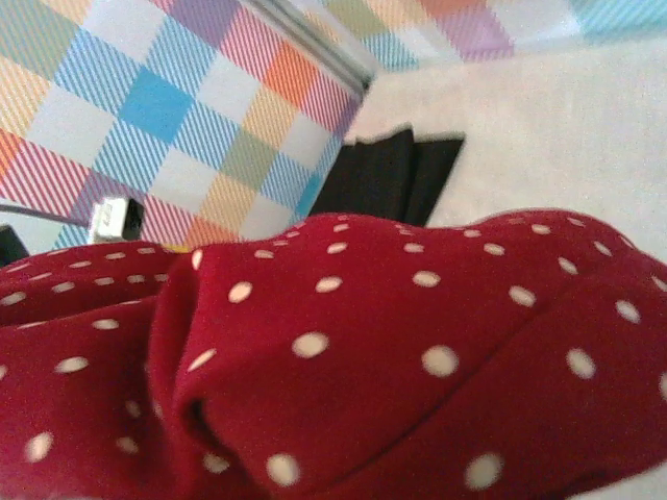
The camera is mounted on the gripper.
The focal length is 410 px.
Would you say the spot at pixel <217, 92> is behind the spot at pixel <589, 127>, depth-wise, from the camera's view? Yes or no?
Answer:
Yes.
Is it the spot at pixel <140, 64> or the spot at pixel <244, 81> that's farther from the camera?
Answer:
The spot at pixel <244, 81>.
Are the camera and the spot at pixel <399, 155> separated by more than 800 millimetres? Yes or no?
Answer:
No.
